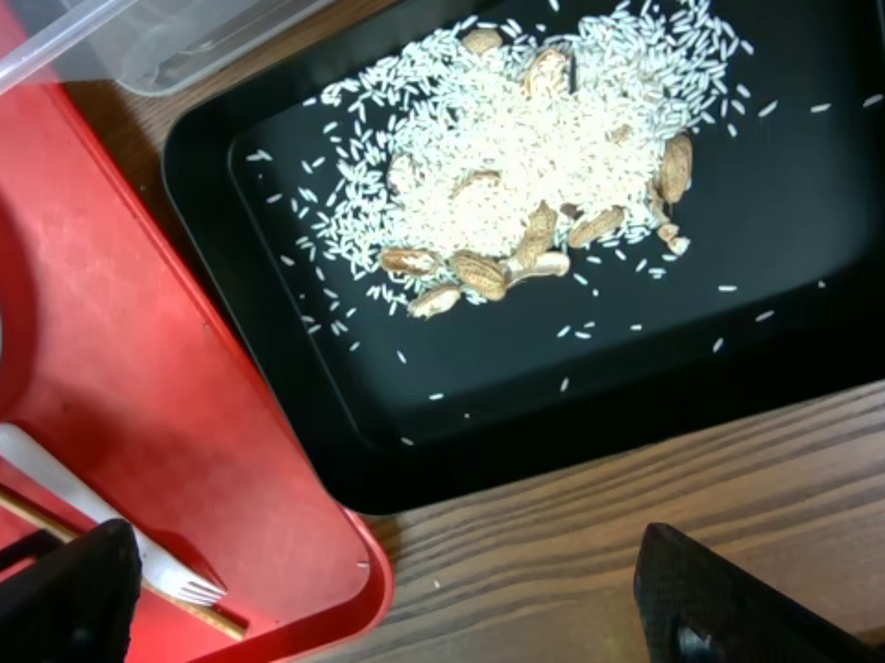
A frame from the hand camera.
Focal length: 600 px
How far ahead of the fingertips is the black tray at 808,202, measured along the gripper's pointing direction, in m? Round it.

about 0.16 m

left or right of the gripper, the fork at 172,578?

left

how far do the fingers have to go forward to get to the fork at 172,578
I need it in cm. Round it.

about 18 cm

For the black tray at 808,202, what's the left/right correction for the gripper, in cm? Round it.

16 cm to the right

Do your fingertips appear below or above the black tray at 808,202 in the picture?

below

